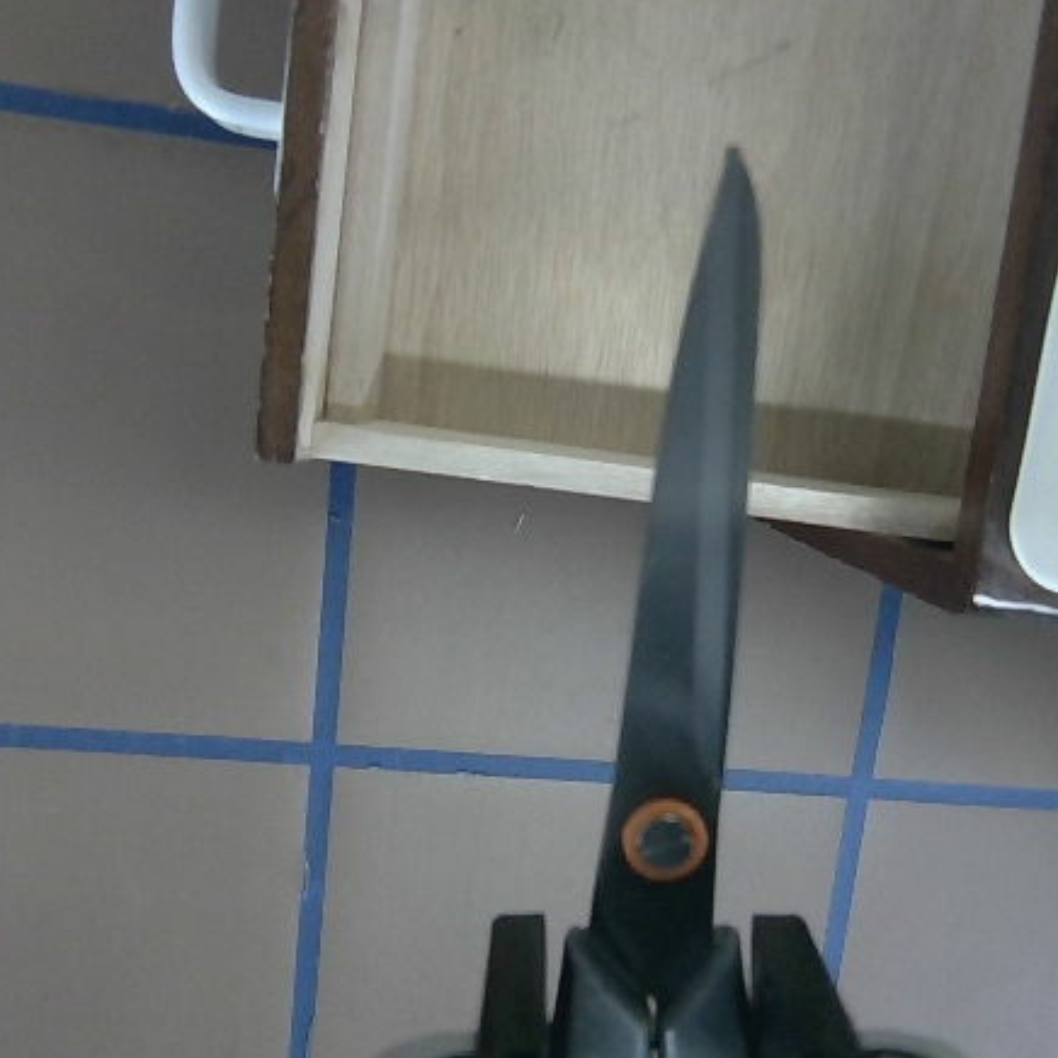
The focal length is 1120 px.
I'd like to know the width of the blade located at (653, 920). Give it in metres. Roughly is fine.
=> 0.01 metres
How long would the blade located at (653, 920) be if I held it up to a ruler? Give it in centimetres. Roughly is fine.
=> 10 centimetres
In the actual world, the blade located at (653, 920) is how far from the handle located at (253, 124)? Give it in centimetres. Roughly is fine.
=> 23 centimetres
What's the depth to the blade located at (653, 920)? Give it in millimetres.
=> 143 millimetres
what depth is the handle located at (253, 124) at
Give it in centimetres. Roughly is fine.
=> 28 centimetres
